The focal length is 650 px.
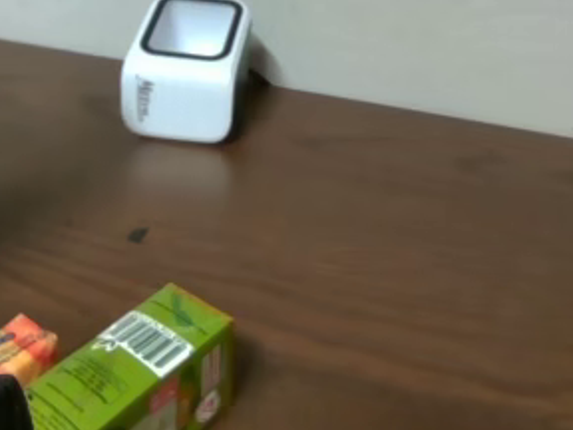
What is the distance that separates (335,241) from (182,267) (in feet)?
0.32

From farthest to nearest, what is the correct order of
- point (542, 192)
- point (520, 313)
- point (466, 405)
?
1. point (542, 192)
2. point (520, 313)
3. point (466, 405)

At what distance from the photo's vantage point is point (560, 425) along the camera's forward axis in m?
0.30

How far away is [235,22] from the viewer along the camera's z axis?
0.51 meters

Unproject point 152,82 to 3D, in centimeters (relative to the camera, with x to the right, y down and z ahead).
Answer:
(-10.0, -10.0, 49.4)

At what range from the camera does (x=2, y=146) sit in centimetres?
49.3

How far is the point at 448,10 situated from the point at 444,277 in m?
0.26

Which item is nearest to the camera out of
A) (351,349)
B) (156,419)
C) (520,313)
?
(156,419)

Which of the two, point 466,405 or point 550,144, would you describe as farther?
point 550,144

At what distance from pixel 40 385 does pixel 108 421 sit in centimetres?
2.7

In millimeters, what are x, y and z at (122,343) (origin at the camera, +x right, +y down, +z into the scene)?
(-62, 49, 254)

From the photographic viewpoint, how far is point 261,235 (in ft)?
1.37

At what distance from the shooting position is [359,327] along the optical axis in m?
0.35

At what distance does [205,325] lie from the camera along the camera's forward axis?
269 millimetres

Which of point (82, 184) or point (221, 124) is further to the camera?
point (221, 124)

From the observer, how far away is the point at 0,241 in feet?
1.30

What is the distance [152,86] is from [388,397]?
0.30m

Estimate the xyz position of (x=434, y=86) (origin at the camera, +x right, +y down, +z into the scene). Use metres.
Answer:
(0.135, -0.116, 0.573)

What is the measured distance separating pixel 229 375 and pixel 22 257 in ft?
0.54

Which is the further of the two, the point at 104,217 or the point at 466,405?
the point at 104,217

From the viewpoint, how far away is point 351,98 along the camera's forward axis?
605 millimetres

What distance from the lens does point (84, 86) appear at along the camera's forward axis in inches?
23.37

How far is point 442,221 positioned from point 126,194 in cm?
21.7
